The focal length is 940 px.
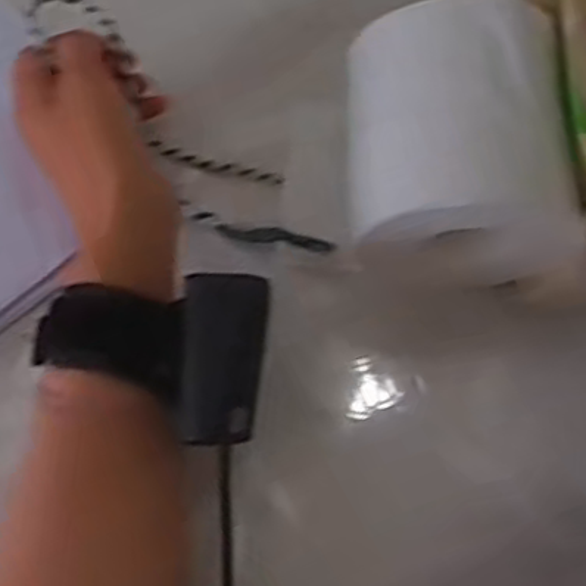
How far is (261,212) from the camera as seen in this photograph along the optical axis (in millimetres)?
478

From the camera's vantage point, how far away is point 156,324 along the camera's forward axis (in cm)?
39.7

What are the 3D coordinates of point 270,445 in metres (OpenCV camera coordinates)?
(-0.011, 0.070, 0.438)

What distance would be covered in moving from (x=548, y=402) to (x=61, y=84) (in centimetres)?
26.6

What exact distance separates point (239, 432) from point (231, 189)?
144 mm

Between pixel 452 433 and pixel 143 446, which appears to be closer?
pixel 143 446

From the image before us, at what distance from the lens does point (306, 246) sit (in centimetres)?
46.9

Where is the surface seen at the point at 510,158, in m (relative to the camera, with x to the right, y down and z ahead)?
(0.090, -0.056, 0.389)

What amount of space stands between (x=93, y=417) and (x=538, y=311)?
8.33 inches

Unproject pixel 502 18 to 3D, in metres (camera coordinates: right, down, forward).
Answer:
(0.093, -0.122, 0.410)

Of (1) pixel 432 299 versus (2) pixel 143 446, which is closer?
(2) pixel 143 446

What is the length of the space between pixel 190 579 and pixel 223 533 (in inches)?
0.91

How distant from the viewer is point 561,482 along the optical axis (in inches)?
16.91

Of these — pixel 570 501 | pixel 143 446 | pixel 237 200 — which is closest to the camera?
pixel 143 446

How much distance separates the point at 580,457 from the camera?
43.1 cm

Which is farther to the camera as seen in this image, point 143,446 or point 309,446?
point 309,446

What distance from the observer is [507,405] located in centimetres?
43.9

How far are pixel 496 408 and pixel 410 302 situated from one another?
0.063 m

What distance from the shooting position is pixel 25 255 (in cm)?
46.0

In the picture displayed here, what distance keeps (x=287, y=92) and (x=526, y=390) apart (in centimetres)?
21.1

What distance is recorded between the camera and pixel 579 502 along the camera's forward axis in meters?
0.428

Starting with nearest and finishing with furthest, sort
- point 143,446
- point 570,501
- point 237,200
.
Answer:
1. point 143,446
2. point 570,501
3. point 237,200

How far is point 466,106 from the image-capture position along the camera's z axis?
39.9cm
